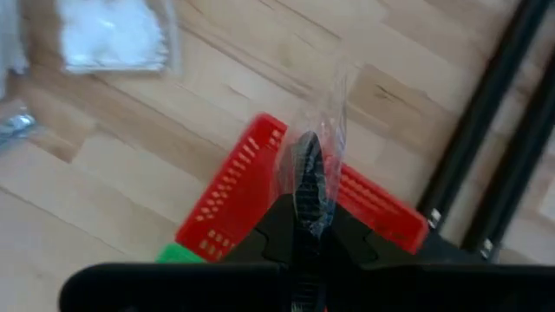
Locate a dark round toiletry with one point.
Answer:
(310, 173)

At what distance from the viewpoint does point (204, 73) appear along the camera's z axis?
0.261m

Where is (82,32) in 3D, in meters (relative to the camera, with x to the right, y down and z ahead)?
(-0.159, -0.101, 0.226)

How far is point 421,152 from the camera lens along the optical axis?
27.1 centimetres

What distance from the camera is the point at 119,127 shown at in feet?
0.827

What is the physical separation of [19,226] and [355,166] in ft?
0.990

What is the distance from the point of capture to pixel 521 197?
0.828 feet

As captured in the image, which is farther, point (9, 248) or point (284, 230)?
point (9, 248)

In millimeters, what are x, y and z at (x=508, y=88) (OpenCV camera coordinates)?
(218, -65, 264)

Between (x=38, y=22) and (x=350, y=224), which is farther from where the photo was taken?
(x=38, y=22)

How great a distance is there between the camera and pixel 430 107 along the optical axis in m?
0.274

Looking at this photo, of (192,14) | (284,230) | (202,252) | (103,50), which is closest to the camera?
(284,230)

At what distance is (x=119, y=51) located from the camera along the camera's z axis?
0.235m

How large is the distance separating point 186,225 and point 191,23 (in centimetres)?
18.7

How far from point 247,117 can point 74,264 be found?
0.654ft

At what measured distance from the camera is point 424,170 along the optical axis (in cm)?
27.0

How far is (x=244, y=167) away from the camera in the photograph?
0.241 m

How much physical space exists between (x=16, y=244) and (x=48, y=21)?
0.656ft
